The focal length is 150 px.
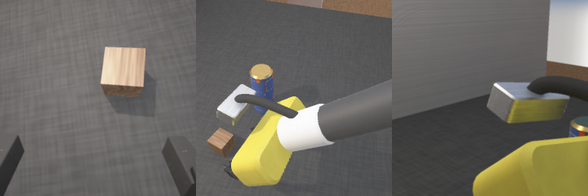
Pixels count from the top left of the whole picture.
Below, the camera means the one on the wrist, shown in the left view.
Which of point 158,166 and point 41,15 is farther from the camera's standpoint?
point 41,15

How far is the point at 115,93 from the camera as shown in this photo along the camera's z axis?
178 millimetres

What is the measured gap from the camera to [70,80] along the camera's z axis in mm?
200

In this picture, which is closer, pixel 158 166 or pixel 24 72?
pixel 158 166

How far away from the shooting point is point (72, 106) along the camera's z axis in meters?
0.190

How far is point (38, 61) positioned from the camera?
0.214 meters

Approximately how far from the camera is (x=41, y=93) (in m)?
0.201

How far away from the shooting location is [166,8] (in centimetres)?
20.6

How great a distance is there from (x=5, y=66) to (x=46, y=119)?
0.104 m

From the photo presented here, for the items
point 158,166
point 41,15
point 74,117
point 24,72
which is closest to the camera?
point 158,166

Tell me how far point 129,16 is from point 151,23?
3.2 cm

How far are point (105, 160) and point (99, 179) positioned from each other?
20mm

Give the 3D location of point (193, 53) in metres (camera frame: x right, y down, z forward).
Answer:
(0.116, -0.054, 0.185)

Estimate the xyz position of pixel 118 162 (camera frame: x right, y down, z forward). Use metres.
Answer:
(0.023, 0.070, 0.167)

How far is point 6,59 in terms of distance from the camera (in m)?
0.223

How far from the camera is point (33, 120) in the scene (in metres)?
0.193

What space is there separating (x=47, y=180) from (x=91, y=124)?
7.9 cm
